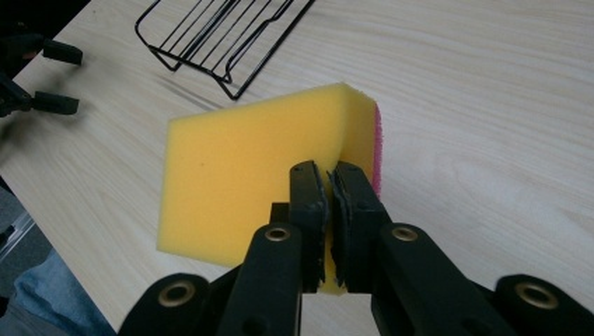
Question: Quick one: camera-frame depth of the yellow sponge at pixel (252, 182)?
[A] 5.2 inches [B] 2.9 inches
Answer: A

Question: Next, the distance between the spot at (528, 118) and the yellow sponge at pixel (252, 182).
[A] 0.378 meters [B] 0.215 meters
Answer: B

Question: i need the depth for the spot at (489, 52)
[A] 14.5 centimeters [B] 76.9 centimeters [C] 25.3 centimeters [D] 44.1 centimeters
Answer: C

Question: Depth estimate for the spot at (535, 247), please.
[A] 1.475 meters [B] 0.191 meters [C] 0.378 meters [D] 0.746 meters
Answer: B

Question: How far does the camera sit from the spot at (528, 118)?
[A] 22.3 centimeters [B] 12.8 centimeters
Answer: A

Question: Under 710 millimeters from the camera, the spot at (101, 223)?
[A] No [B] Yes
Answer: B

